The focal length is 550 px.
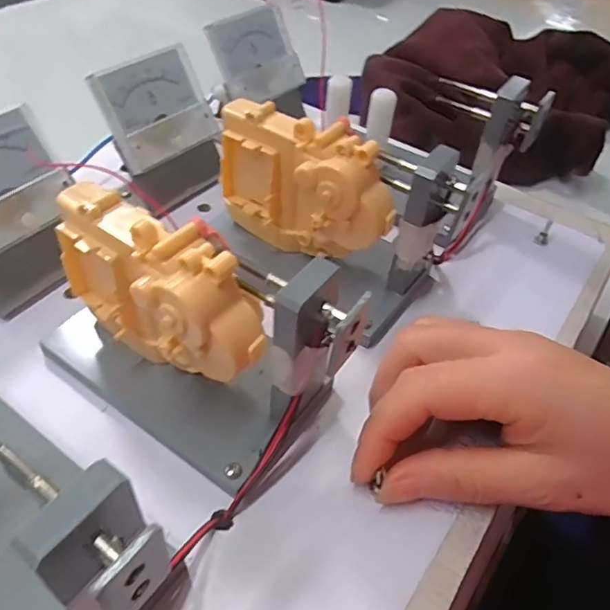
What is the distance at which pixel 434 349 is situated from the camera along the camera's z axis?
22.2 centimetres

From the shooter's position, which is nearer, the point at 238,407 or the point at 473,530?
the point at 473,530

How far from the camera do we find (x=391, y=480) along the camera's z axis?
215mm

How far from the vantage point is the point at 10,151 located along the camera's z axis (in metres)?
0.267

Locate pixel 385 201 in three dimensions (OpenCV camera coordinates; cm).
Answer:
(3.8, -4.8, 26.0)

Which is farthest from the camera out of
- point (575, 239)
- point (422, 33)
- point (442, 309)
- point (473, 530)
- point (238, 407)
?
point (422, 33)

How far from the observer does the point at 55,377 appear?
25.3cm

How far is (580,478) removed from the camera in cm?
20.2

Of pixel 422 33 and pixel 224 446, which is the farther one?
pixel 422 33

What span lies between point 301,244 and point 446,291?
8.6 centimetres

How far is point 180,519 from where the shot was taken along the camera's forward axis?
0.701 feet

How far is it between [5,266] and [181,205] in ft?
0.371

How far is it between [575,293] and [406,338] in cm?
14.2

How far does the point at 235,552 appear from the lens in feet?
0.671

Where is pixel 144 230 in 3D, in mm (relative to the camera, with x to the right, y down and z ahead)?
(-58, -27, 198)

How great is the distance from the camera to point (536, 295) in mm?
313

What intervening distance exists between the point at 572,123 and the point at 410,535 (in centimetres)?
38.1

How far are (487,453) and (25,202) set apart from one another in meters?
0.243

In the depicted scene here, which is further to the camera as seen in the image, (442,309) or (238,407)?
(442,309)

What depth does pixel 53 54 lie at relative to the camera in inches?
25.73

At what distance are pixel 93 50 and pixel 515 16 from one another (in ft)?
2.224

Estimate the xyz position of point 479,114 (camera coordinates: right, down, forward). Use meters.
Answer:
(0.102, -0.111, 0.324)

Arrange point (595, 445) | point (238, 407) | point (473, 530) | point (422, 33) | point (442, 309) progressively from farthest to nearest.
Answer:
point (422, 33)
point (442, 309)
point (238, 407)
point (473, 530)
point (595, 445)
